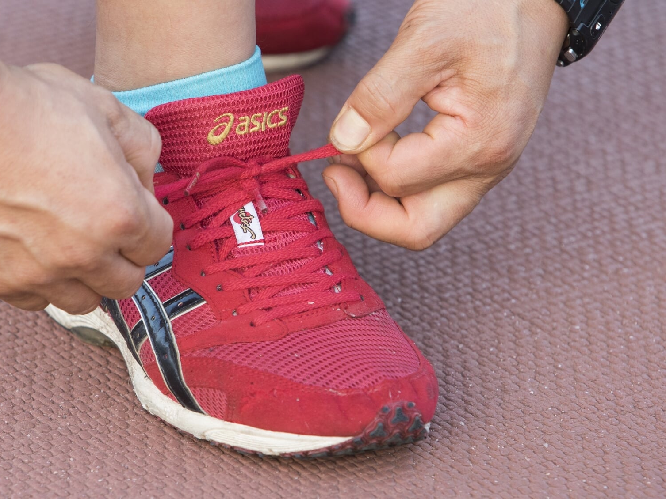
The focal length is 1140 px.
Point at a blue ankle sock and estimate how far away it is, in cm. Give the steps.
Position in the image: (197, 85)
Endpoints: (125, 104), (264, 70)
Size in pixels = √((264 - 125)² + (104 - 70)²) = 143 px
Physical size ≈ 7.8 cm
Distance = focal length × physical size / size in pixels = 1140 × 7.8 / 143 = 62.2 cm
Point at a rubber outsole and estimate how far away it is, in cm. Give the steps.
Position in the image: (236, 434)
Endpoints: (50, 315), (423, 437)
Size in pixels = √((423 - 50)² + (437 - 315)²) = 392 px
Physical size ≈ 19.7 cm
Distance = focal length × physical size / size in pixels = 1140 × 19.7 / 392 = 57.3 cm
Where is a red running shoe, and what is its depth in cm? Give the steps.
Position in the image: (258, 299)
Endpoints: (173, 103), (326, 455)
Size in pixels = √((326 - 173)² + (455 - 103)²) = 384 px
Physical size ≈ 20.3 cm
Distance = focal length × physical size / size in pixels = 1140 × 20.3 / 384 = 60.3 cm
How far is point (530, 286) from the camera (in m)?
0.712
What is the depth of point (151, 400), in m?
0.605
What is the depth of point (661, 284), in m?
0.704
